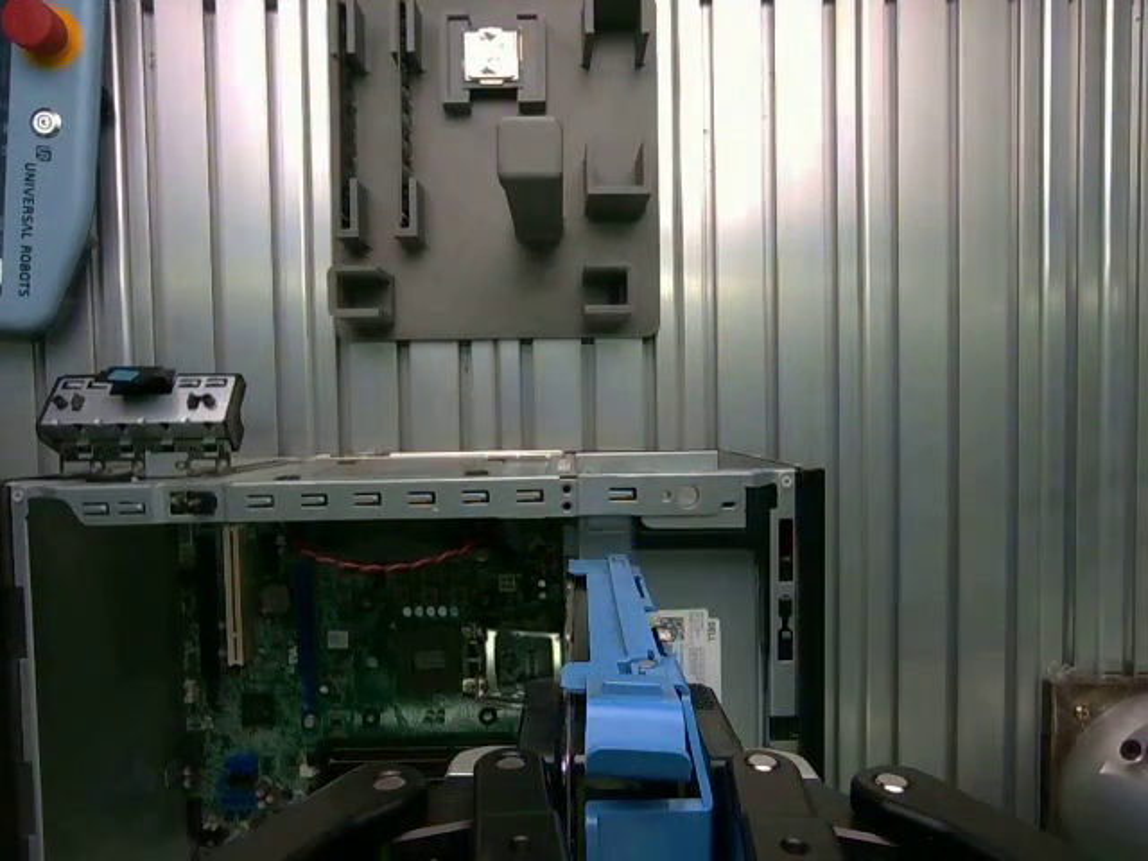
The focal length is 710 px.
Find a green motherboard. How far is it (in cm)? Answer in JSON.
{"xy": [361, 666], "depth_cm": 45.0}
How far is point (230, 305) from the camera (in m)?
0.460
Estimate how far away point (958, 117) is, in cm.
45.8
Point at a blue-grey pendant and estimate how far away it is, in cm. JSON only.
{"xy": [45, 180], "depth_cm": 41.9}
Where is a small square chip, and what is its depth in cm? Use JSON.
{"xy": [488, 54], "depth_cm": 43.4}
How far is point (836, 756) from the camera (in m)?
0.473
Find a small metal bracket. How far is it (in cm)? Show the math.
Position in the image: (142, 418)
Edge pixels: (38, 421), (241, 421)
Size in the image = 241 - 38 = 203 px
True size ≈ 9.1 cm
Depth = focal length × true size / size in the image = 710 × 9.1 / 203 = 31.8 cm
